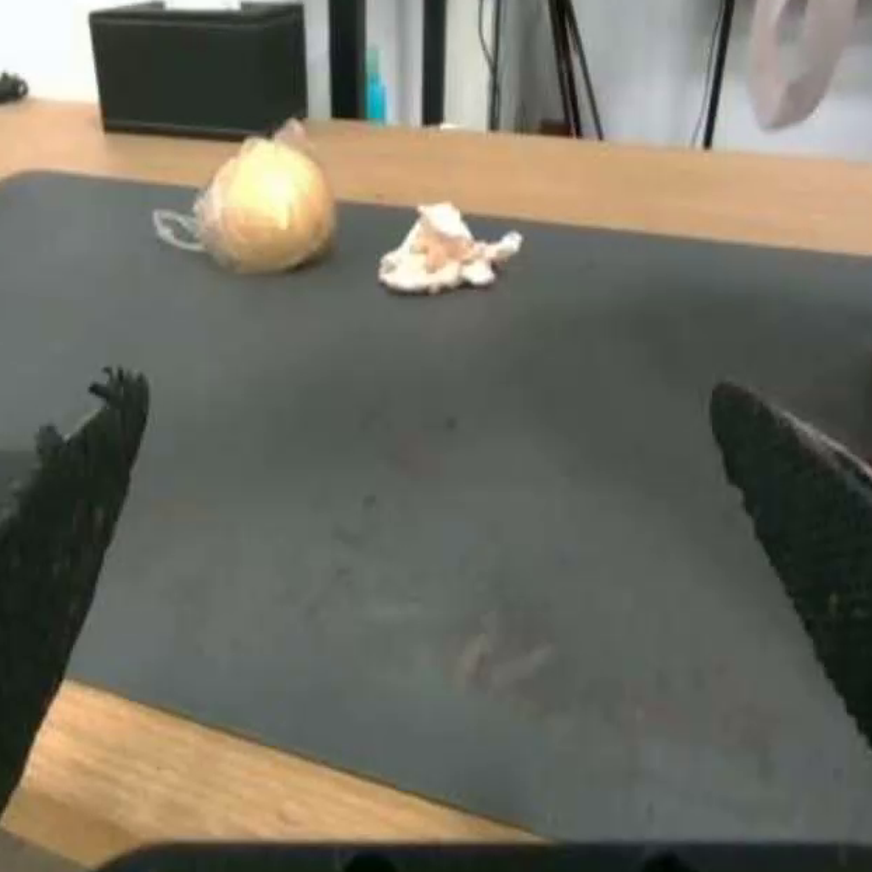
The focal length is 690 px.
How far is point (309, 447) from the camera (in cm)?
30.9
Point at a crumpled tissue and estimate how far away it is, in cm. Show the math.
Location: (446, 248)
Edges: (404, 239), (495, 278)
Size in pixels = sqrt((495 - 404)^2 + (278 - 239)^2) = 99 px
Real size: about 6.1 cm
Depth = focal length * real size / size in pixels = 690 * 6.1 / 99 = 42.5 cm
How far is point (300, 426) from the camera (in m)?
0.320
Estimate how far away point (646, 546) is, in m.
0.259
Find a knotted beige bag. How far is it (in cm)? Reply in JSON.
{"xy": [265, 206], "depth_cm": 43.9}
